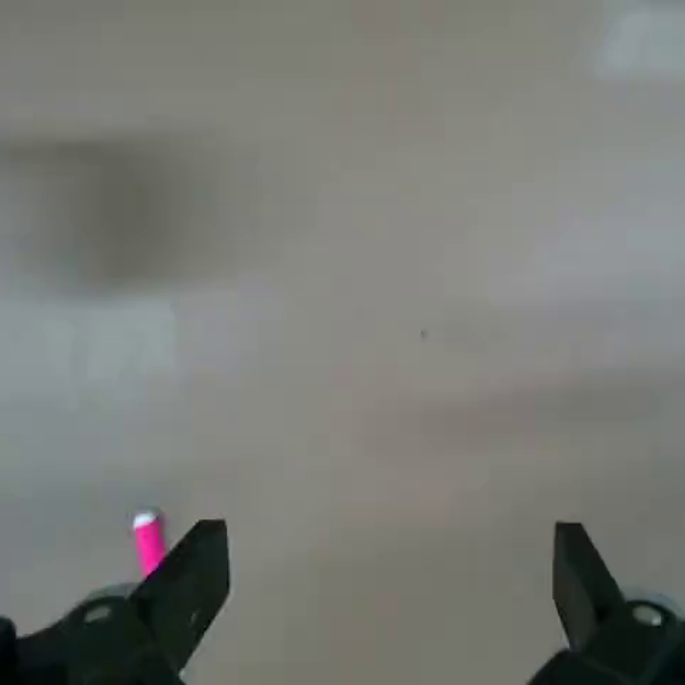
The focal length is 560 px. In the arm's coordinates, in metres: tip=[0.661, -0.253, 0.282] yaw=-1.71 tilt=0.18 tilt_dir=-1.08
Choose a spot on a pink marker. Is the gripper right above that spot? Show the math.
Pink marker: pixel (146, 521)
Where the gripper would land: (365, 407)
Offset right in the picture: about -0.165 m
Offset up in the picture: about -0.083 m
Picture right, in the arm's axes = (cos(yaw), sin(yaw)) = (cos(-1.71), sin(-1.71)) = (-0.139, -0.990)
Picture up, in the arm's axes = (-sin(yaw), cos(yaw)) = (0.990, -0.139)
Move = offset right * picture right + offset up * picture up = -0.165 * (-0.139, -0.990) + (-0.083) * (0.990, -0.139) = (-0.059, 0.175) m
Goal = tip + move = (0.661, -0.253) + (-0.059, 0.175) = (0.602, -0.078) m
Distance to move = sqrt((-0.059)^2 + 0.175^2) = 0.185 m
Lined up (within 0.02 m)? 0.185 >= 0.02, so no
